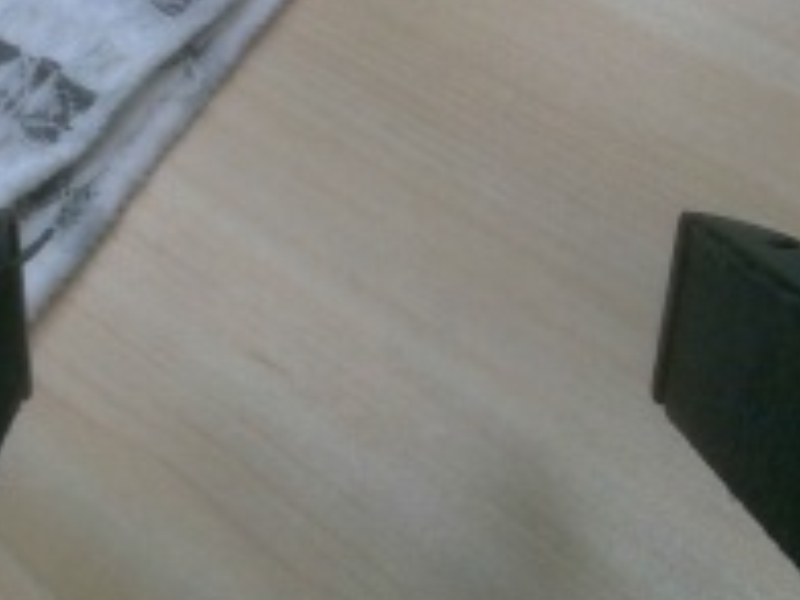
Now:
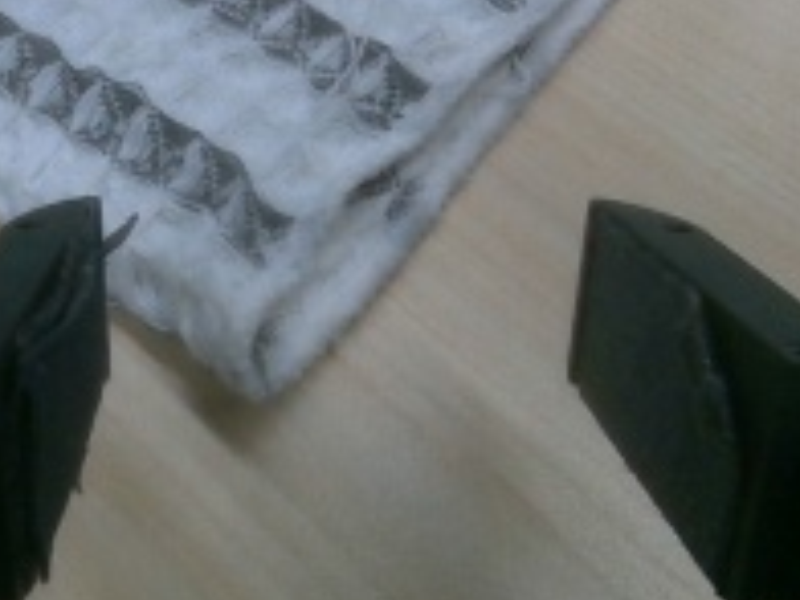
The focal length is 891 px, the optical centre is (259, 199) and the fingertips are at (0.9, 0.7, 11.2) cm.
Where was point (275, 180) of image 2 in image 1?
out of view
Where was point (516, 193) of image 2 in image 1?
[195, 188]
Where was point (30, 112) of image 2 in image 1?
out of view
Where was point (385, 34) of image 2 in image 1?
[58, 52]
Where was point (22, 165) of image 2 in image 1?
out of view
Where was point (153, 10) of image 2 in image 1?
out of view
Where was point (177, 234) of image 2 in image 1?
out of view
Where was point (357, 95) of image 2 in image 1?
[27, 113]
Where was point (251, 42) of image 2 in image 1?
out of view
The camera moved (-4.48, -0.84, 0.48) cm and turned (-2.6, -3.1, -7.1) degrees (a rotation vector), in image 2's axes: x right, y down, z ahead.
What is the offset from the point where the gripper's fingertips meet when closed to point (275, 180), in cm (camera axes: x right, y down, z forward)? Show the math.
Same point in image 1: out of view, so can't triangulate
Depth by eye ≈ 13.7 cm
Right of the camera = (x - centre x) × depth / focal length = (275 - 259) × 13.7 / 891 = 0.2 cm
Down from the camera = (y - centre y) × depth / focal length = (180 - 199) × 13.7 / 891 = -0.3 cm
From the fingertips = (right, down, depth) - fingertips = (0.2, -0.3, 13.7) - (0.9, 0.7, 11.2) = (-0.7, -1.0, 2.5) cm
Between the fingers? no
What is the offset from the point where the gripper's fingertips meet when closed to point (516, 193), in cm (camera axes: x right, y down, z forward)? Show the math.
Same point in image 1: (195, 188)
Lens distortion: small
With the camera's turn undone = (195, 188) rotated by (2.6, 3.1, 7.1) degrees = (247, 143)
Shift in x = 247 - 516 = -269 px
Pixels from centre = 247 - 259 = -12 px
Depth = (focal length × move right - pixels from centre × move ahead) / shift = (891 × (-4.48) - (-12) × 0.48) / (-269) = (-3991.68 - (-5.76)) / (-269) = -3985.92 / (-269) = 14.8 cm
Right of the camera = (x - centre x) × depth / focal length = (516 - 259) × 14.8 / 891 = 4.3 cm
Down from the camera = (y - centre y) × depth / focal length = (193 - 199) × 14.8 / 891 = -0.1 cm
From the fingertips = (right, down, depth) - fingertips = (4.3, -0.1, 14.8) - (0.9, 0.7, 11.2) = (3.4, -0.8, 3.6) cm
Between the fingers? no
